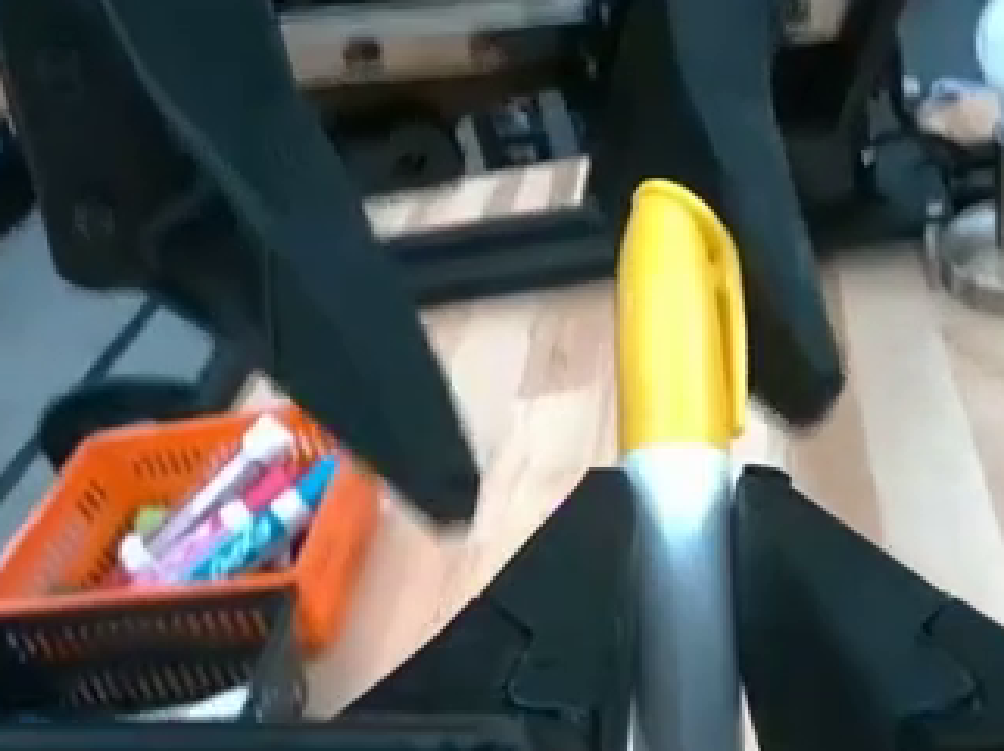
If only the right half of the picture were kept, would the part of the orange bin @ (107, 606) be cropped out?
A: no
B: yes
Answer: B: yes
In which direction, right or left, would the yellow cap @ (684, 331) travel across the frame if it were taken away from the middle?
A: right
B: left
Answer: A: right
